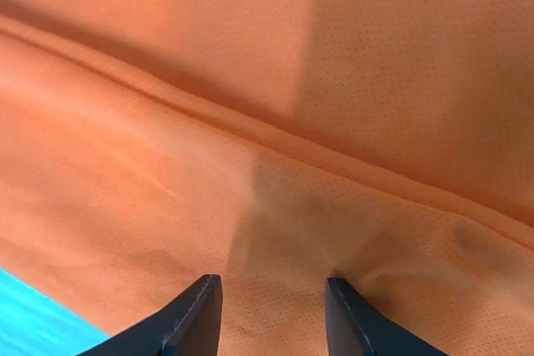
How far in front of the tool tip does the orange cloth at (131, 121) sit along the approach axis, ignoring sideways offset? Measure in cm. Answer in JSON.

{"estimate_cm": 4.4}

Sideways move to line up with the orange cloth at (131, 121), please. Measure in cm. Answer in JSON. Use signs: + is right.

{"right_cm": -4.7}

